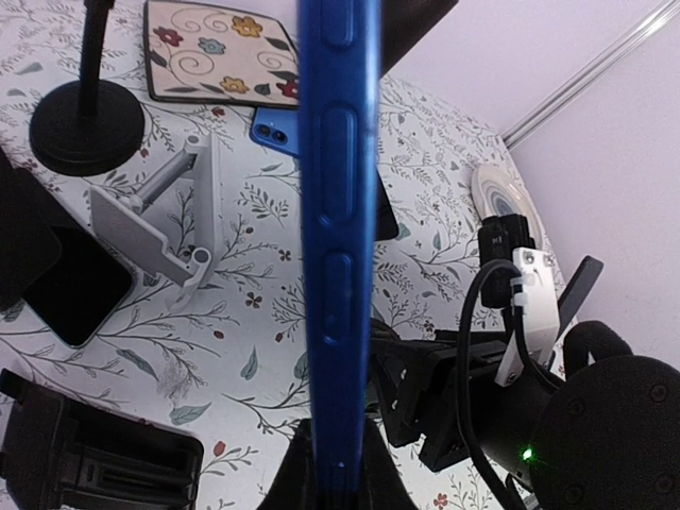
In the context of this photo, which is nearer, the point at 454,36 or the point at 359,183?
the point at 359,183

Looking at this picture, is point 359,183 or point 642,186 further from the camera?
point 642,186

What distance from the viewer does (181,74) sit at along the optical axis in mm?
338

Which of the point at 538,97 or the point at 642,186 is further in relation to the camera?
the point at 538,97

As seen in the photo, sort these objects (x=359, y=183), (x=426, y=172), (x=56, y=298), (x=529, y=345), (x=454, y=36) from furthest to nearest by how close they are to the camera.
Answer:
1. (x=454, y=36)
2. (x=426, y=172)
3. (x=56, y=298)
4. (x=529, y=345)
5. (x=359, y=183)

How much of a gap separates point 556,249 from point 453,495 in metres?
0.605

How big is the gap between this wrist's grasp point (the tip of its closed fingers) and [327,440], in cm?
3.6

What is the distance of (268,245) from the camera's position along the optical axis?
1.036 ft

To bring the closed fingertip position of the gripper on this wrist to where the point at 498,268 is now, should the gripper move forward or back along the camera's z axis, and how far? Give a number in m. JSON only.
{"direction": "forward", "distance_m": 0.078}

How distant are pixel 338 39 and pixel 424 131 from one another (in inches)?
22.96

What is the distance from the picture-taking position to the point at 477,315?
1.406 ft

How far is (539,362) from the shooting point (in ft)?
0.604

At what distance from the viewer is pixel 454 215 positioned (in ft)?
1.643

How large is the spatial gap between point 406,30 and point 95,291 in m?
0.420

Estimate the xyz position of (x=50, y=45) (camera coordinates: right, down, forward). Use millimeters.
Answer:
(-318, -228, 271)

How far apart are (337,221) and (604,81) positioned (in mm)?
896

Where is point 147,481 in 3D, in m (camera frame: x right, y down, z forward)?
(-0.104, 0.128, 0.153)

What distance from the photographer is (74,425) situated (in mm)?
127

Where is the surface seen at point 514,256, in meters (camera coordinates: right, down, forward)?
(0.094, 0.003, 0.175)

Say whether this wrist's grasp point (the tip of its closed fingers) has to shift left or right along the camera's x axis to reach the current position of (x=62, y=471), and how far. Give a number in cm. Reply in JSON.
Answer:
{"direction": "left", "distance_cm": 12.4}

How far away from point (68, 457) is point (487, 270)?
0.729ft

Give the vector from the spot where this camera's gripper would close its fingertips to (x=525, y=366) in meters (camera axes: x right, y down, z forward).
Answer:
(0.098, 0.009, 0.072)

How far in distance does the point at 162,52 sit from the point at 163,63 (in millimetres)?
21

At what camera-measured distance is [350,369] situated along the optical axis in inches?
2.14

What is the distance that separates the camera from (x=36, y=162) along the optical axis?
22.6cm

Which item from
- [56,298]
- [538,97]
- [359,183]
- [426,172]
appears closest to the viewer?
[359,183]

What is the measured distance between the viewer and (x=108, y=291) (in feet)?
0.709
